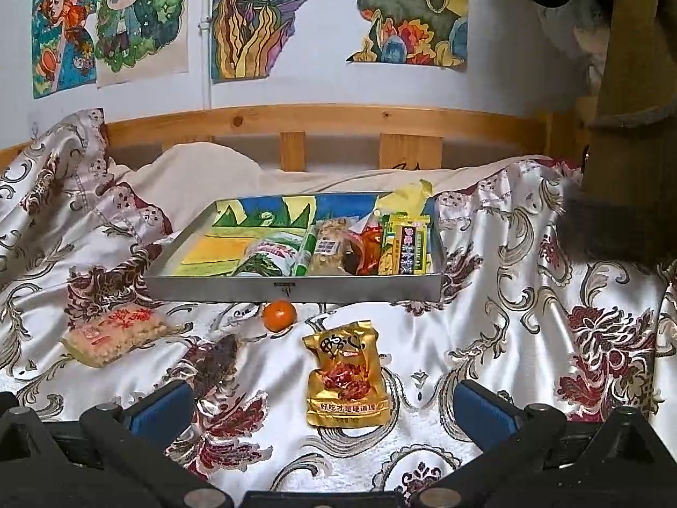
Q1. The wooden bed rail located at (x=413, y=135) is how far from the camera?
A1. Maybe 69.6cm.

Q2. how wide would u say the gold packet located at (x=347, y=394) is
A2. That'd be about 5.8cm.

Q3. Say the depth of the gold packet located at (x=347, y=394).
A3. Approximately 30.3cm.

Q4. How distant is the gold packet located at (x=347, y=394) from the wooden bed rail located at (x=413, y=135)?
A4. They're about 55.6cm apart.

